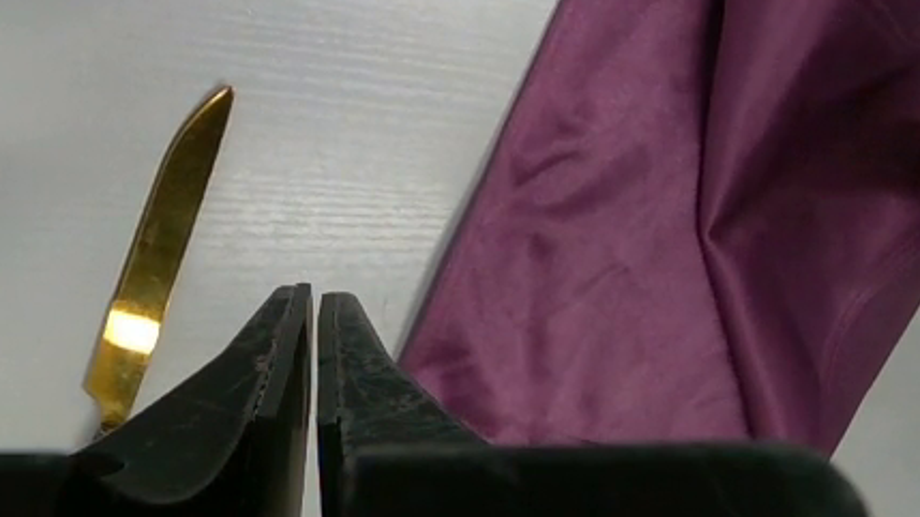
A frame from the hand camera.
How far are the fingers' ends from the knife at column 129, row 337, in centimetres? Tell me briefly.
About 13 centimetres.

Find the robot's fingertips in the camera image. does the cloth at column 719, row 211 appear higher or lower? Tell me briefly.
In the camera image, the cloth at column 719, row 211 appears higher than the robot's fingertips.

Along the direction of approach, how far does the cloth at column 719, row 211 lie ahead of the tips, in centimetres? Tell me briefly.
Approx. 13 centimetres.

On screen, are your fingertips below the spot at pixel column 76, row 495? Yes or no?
No.

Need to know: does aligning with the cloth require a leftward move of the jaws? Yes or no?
No.

